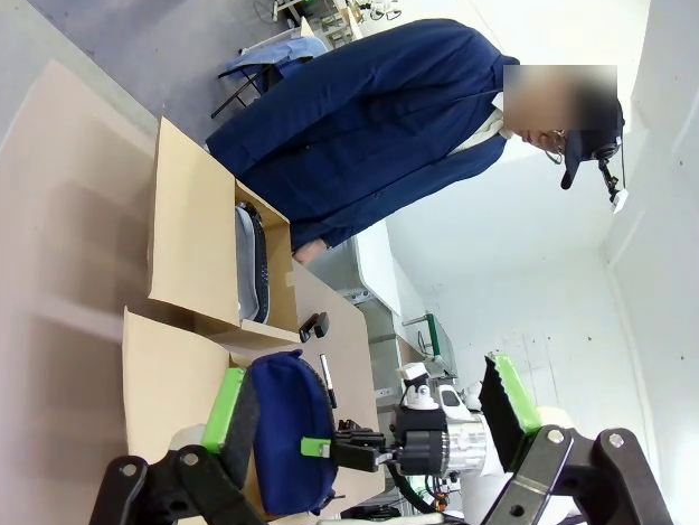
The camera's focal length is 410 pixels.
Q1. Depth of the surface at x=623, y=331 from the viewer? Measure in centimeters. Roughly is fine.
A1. Close to 310 cm.

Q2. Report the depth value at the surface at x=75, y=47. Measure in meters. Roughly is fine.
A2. The camera is 1.15 m from the surface at x=75, y=47.

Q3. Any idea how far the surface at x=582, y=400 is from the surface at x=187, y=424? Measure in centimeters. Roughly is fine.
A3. 351 cm

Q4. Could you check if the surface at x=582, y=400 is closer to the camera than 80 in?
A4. no

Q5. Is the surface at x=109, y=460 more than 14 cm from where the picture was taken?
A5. yes

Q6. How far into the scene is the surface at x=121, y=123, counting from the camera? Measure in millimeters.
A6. Estimated at 501 mm.

